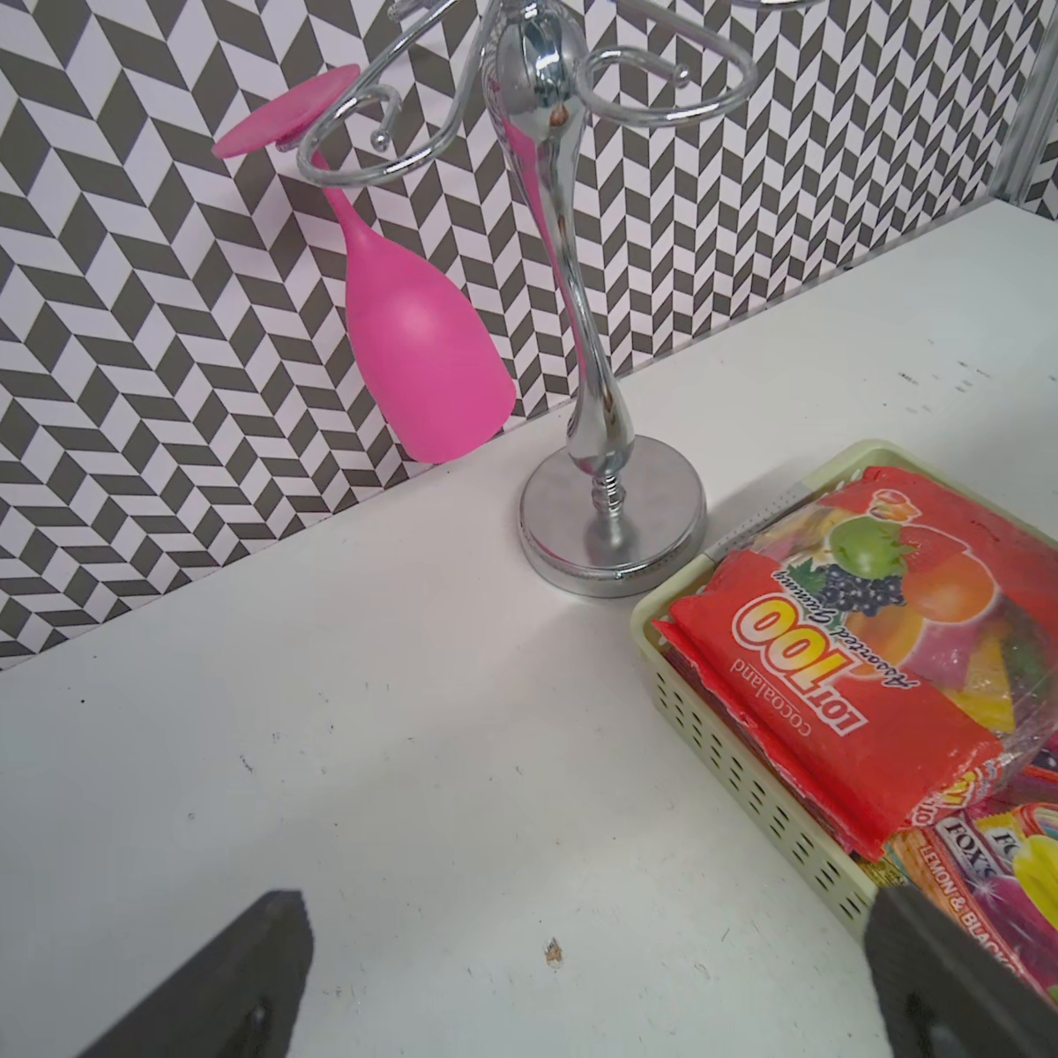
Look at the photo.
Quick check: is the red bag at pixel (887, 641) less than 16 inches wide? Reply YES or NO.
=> YES
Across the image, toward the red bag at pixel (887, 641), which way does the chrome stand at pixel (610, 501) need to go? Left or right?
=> right
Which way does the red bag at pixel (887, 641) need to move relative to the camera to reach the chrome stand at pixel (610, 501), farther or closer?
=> farther
